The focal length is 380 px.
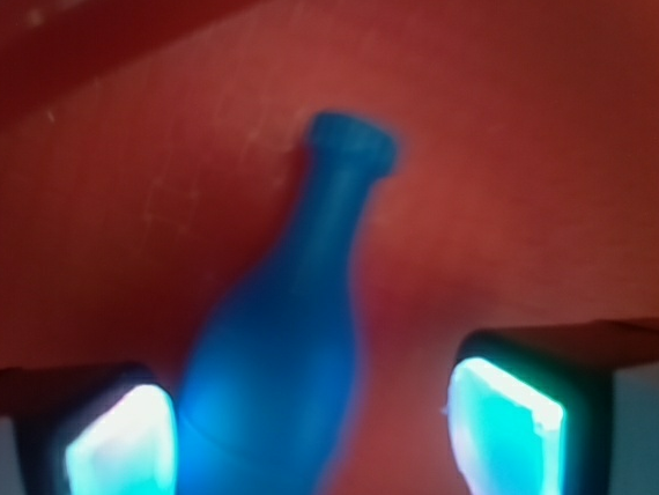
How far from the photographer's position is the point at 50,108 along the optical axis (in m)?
0.076

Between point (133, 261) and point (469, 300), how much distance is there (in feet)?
0.270

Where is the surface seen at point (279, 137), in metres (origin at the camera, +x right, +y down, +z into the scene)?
(-0.011, -0.025, 0.086)

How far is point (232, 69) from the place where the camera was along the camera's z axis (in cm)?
8.2

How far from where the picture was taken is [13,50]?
6.8 cm

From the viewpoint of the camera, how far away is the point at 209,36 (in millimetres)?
81

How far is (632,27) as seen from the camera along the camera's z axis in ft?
0.321

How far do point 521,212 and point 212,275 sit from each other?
0.079 metres

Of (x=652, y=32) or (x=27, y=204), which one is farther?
(x=652, y=32)

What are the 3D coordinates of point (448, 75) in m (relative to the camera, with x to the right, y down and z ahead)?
(0.028, -0.041, 0.090)

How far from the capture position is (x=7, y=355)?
81 mm

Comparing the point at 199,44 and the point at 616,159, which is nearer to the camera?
the point at 199,44

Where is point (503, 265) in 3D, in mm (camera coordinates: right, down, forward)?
(45, 5, 98)

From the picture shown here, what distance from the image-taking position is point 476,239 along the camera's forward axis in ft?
0.316

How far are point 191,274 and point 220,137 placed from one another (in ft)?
0.104

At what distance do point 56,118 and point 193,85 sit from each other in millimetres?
31

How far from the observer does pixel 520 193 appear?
0.318 ft

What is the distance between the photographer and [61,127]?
0.254 ft

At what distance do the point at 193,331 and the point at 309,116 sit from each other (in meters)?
0.057

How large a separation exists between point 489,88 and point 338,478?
4.20 inches
